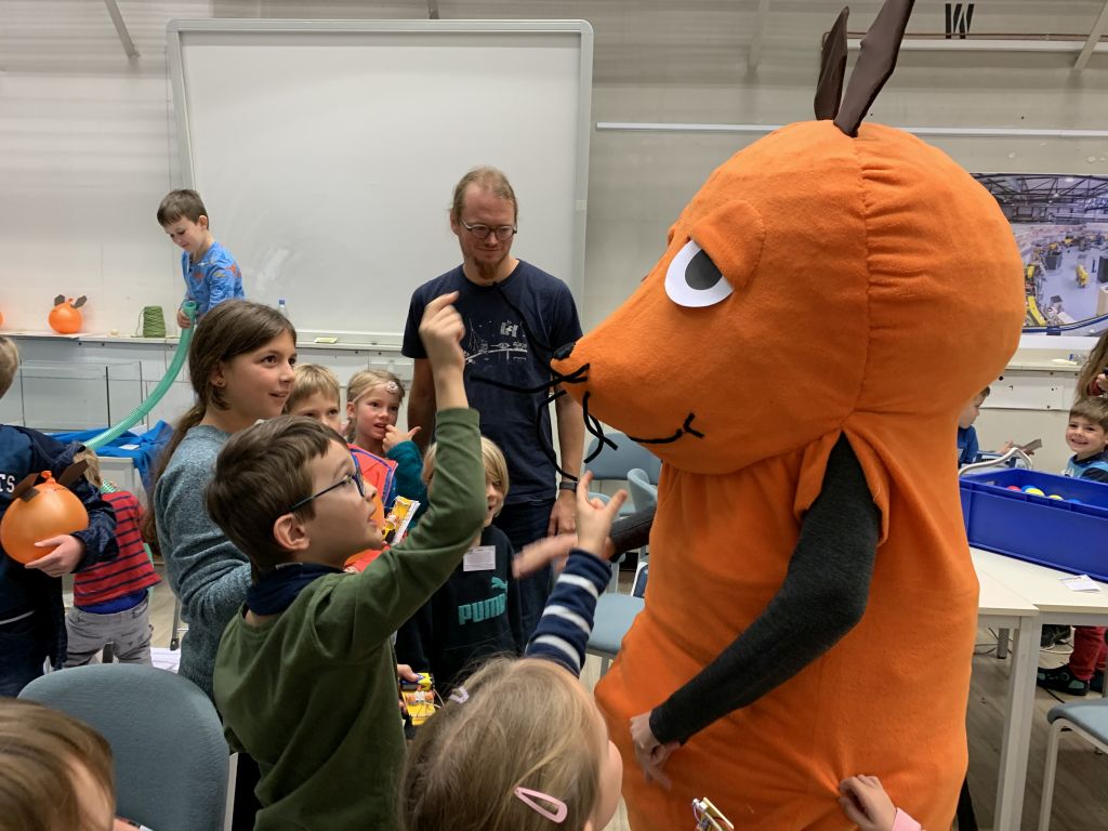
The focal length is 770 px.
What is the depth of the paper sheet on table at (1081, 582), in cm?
200.0
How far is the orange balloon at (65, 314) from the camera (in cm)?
461.7
